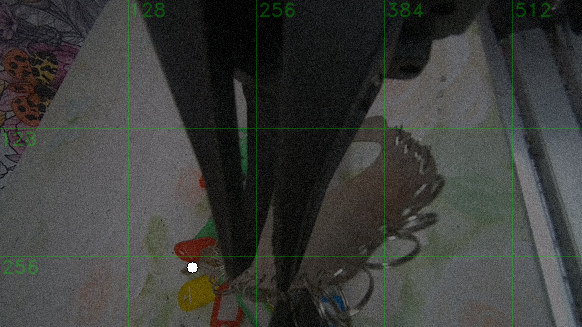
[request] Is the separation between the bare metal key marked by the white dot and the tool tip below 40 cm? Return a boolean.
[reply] True
